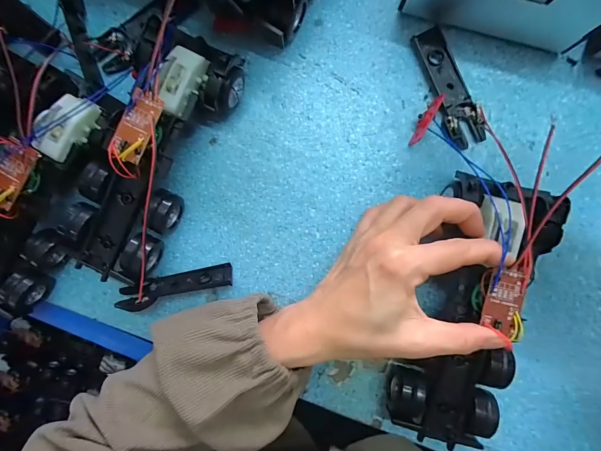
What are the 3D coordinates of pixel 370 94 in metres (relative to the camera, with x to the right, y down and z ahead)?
(0.054, -0.104, 0.261)

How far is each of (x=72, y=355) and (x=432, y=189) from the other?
0.66 metres

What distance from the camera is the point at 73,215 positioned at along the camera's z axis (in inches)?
9.09

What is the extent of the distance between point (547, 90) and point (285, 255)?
23.8 cm

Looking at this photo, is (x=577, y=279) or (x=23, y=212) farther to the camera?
(x=577, y=279)

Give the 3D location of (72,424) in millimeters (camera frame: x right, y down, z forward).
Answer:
(-155, 136, 206)

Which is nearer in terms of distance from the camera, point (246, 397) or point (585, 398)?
point (246, 397)

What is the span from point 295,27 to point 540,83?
0.19 metres

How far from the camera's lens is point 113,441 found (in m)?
0.20

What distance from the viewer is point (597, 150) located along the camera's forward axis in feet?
0.85

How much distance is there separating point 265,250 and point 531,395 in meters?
0.24

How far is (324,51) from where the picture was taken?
261 millimetres

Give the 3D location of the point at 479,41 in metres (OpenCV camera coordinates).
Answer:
(0.136, -0.140, 0.258)

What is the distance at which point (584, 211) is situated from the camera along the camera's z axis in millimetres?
261

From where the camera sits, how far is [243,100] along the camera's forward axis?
26.2cm

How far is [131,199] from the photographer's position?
0.24 meters

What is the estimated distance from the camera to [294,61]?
26.1cm

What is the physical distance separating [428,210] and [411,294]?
0.174ft

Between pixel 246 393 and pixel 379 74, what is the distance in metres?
0.25

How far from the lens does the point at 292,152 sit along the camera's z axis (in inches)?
10.33

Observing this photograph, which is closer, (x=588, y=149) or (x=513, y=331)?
(x=513, y=331)
